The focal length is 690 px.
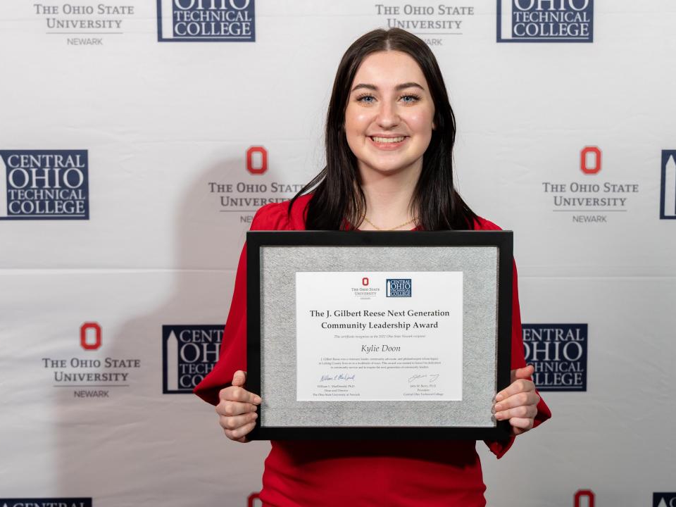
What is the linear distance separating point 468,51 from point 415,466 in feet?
4.65

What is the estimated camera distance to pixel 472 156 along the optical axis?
2.20m

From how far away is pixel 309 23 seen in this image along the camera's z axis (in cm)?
218

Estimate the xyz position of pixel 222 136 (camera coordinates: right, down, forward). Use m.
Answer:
(-0.37, -0.37, 2.20)

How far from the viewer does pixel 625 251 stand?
2186 mm

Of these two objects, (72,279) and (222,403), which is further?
(72,279)

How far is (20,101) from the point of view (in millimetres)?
2215

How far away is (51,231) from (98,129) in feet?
1.17

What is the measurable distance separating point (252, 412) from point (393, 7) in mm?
1466

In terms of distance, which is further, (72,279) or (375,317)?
(72,279)

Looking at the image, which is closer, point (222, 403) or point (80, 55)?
point (222, 403)

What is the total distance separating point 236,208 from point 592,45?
4.12ft

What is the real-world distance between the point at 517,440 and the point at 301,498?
3.95 feet

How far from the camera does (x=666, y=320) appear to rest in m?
2.19

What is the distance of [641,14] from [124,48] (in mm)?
1643

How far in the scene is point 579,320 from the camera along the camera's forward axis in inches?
87.0

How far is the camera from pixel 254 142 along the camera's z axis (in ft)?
7.24

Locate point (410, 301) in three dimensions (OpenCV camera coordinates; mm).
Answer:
(130, 84, 1217)

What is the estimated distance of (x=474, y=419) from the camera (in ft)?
3.99

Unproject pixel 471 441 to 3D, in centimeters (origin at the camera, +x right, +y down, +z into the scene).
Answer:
(26, 36, 131)

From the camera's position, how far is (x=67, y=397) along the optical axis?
2269mm
